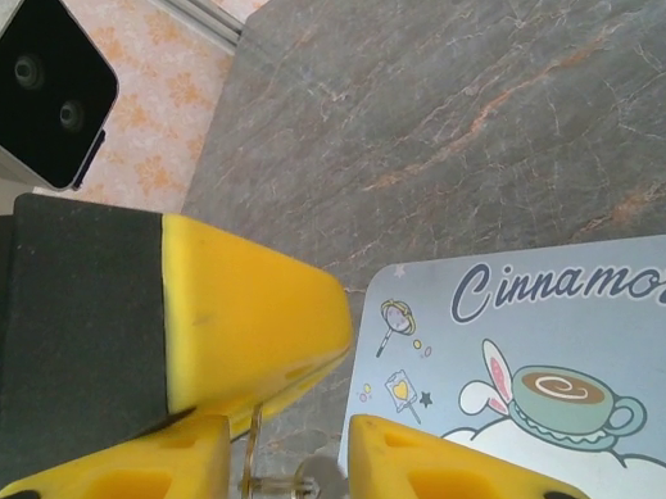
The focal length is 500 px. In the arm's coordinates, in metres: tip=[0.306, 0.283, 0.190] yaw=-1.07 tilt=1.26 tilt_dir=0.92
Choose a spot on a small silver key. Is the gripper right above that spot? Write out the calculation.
Small silver key: pixel (320, 494)
Where the gripper would land: (290, 438)
Gap right in the image ≈ -0.007 m (measured in the arm's xy plane; from this camera angle, the point appears right of the landing spot)
Gap up in the image ≈ -0.008 m
Image right, in the arm's axes = (cos(yaw), sin(yaw)) = (cos(-1.07), sin(-1.07)) = (0.480, -0.877)
Image up, in the arm's axes = (-sin(yaw), cos(yaw)) = (0.877, 0.480)
Move = gap right × image right + gap up × image up = -0.007 × (0.480, -0.877) + (-0.008) × (0.877, 0.480) = (-0.010, 0.002) m
New position = tip + move = (0.306, 0.283) + (-0.010, 0.002) = (0.296, 0.285) m
Length of the move = √((-0.010)² + 0.002²) = 0.010 m
Lined up (within 0.02 m)? 0.010 < 0.02, so yes
